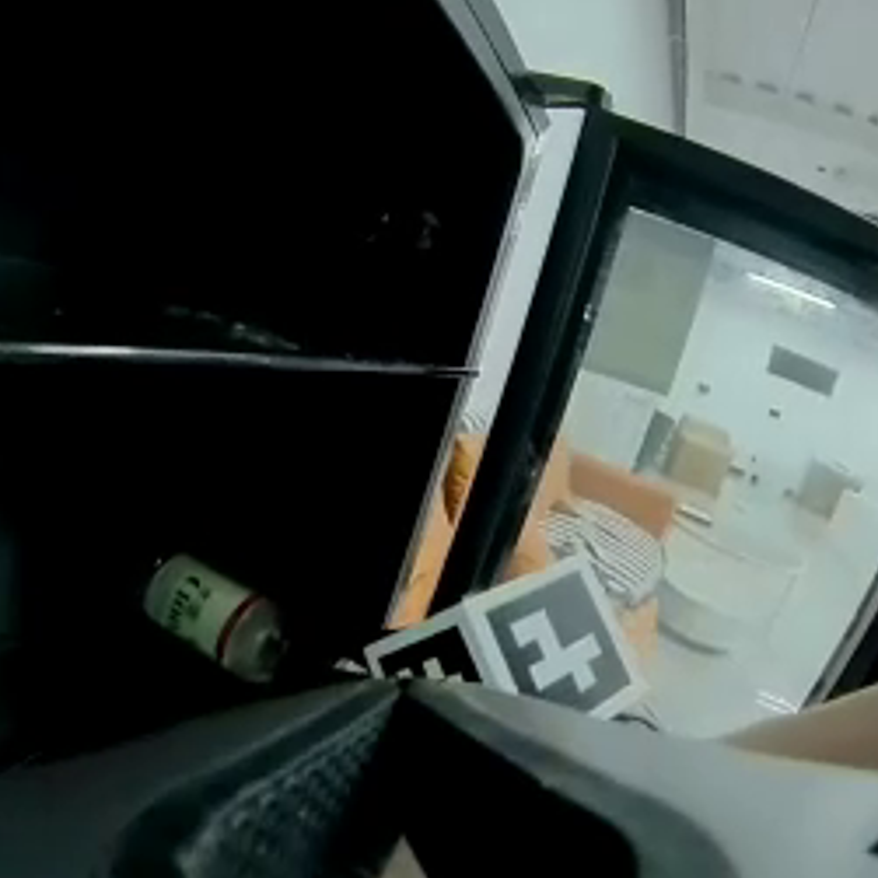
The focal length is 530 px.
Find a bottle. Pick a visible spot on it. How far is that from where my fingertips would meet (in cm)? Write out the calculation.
Where the fingertips would meet: at (422, 671), depth ≈ 11.0 cm
Bottle: at (211, 610), depth ≈ 36.3 cm
Forward = object depth − fingertip depth = 36.3 − 11.0 = 25.3 cm
Right of the fingertips ≈ -13.5 cm
Down from the fingertips ≈ 7.9 cm
Straight-line distance = √(forward² + right² + down²) = √(25.3² + (-13.5)² + 7.9²) = 29.7 cm
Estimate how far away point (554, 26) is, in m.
1.06
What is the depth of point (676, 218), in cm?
29.9
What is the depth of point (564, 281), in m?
0.30
